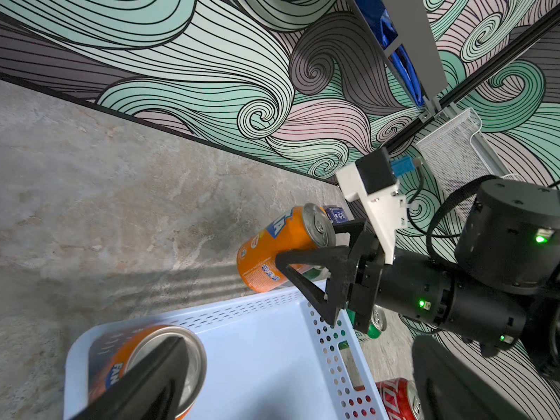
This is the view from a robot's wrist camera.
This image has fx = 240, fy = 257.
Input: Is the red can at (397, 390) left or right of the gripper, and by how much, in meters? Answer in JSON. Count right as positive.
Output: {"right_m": 0.151}
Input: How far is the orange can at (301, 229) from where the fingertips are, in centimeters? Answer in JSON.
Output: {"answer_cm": 14.8}
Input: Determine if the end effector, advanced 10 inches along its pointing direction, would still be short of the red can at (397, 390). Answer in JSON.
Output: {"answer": false}
